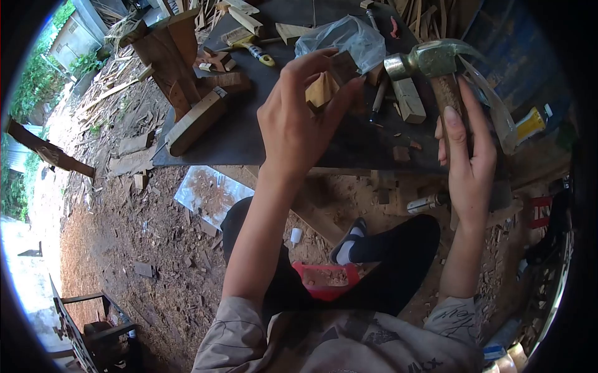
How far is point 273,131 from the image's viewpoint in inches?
6.84

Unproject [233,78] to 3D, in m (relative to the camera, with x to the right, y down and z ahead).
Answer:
(-0.104, -0.187, 0.279)

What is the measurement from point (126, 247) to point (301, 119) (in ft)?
5.916

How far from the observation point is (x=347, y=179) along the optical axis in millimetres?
1059

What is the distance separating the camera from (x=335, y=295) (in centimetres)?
52.6

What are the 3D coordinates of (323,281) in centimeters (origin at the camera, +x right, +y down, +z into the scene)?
(15.9, 52.9, 98.0)

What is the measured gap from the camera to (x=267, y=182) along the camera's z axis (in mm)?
230

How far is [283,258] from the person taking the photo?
1.364ft

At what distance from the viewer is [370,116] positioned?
0.272 m

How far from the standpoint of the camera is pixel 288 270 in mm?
424

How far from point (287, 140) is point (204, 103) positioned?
0.185m

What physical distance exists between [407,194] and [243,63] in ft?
3.078

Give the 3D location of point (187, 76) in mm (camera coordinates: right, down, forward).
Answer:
(-162, -167, 219)

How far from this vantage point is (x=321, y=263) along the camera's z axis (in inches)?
39.56

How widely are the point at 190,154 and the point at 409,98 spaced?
14.87 inches

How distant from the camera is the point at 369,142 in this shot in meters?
0.258
